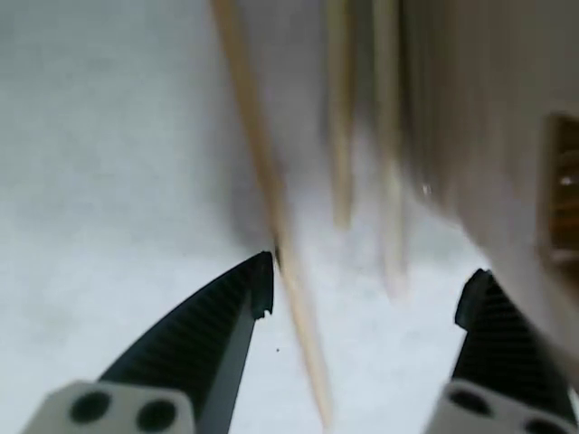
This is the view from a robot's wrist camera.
In terms of distance to the camera, between the surface at <133, 274> and the surface at <174, 351> the larger belongs to the surface at <133, 274>.
The segment joining the surface at <202, 405> and the surface at <109, 303> has a length of 0.07m.
Between the surface at <101, 349> and the surface at <202, 405>, the one that lies farther from the camera is the surface at <101, 349>.
The distance between the lens and the surface at <303, 23> is 0.10m.
The scene depth at the surface at <79, 279> is 0.13m.
